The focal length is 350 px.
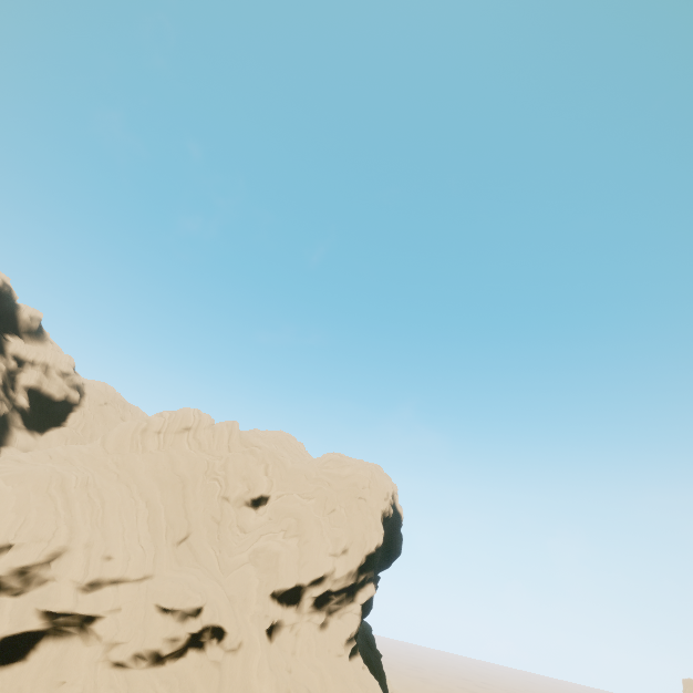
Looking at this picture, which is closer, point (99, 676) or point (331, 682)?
point (99, 676)

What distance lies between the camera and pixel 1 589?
24099 millimetres

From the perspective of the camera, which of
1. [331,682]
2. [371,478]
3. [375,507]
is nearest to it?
[331,682]

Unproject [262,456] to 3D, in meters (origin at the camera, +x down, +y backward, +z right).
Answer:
(12.92, -40.75, -9.58)

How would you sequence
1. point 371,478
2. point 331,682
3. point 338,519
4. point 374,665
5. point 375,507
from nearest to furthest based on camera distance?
1. point 331,682
2. point 338,519
3. point 375,507
4. point 371,478
5. point 374,665

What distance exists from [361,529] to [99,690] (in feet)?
69.3

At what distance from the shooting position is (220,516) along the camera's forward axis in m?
34.9

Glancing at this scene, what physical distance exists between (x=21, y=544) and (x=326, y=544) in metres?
22.4

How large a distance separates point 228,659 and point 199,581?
18.4ft

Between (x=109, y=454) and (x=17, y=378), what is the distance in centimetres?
6474

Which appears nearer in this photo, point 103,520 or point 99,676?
point 99,676

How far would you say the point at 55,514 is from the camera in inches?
1045

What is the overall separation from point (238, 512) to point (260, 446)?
758 cm

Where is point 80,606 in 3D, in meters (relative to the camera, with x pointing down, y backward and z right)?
(17.96, -24.44, -18.24)

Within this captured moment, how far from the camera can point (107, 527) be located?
1117 inches

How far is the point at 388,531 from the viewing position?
139ft

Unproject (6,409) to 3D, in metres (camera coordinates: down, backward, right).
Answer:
(13.40, -73.49, -70.13)

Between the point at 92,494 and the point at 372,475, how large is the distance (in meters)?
26.5

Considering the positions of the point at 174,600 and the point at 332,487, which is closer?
the point at 174,600

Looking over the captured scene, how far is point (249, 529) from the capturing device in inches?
1381

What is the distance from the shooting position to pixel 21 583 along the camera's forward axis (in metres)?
24.2

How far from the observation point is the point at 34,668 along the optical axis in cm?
2274

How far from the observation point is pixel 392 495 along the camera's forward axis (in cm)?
4088
